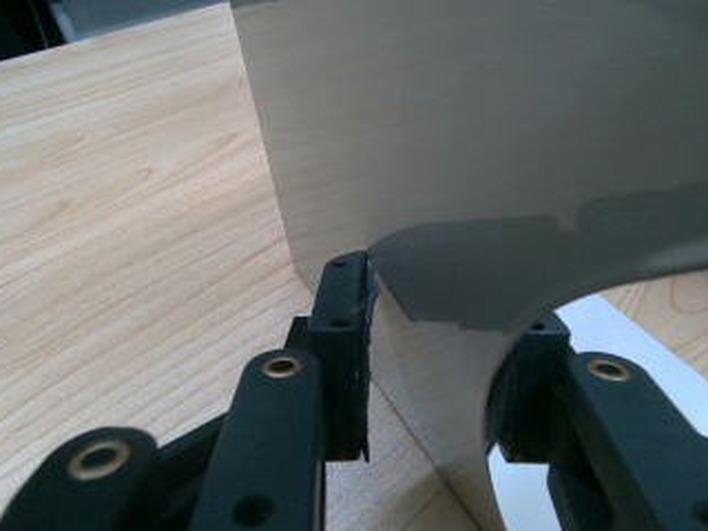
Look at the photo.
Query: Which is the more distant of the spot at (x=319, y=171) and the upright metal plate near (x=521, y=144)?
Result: The spot at (x=319, y=171) lies farther out.
